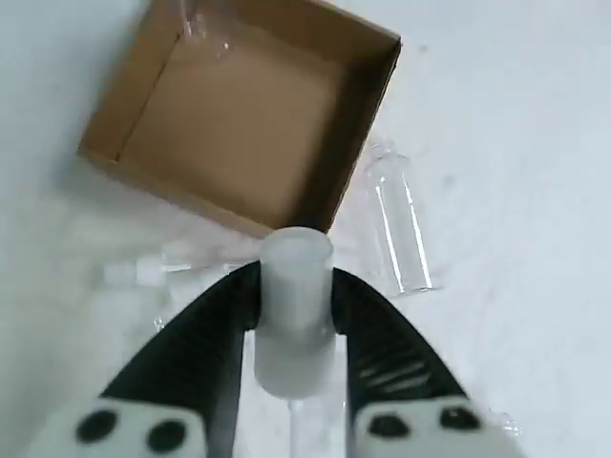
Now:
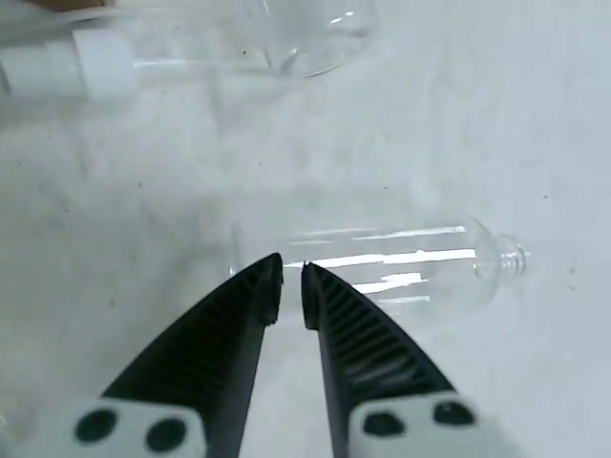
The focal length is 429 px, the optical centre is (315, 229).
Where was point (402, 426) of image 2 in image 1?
on the gripper
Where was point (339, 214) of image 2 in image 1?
hidden
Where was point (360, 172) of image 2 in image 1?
hidden
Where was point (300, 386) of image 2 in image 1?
out of view
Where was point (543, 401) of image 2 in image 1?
out of view
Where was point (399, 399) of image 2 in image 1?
on the gripper
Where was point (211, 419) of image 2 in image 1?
on the gripper
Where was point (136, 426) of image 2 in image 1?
on the gripper
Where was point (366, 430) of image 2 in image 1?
on the gripper
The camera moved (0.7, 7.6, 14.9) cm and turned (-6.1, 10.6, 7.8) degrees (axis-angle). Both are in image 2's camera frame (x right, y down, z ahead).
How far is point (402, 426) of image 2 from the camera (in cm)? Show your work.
Same point in image 1: it moves with the camera, so can't triangulate
Depth ≈ 7.7 cm
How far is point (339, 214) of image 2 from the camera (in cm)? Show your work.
Same point in image 1: hidden, so can't triangulate
Depth ≈ 18.4 cm
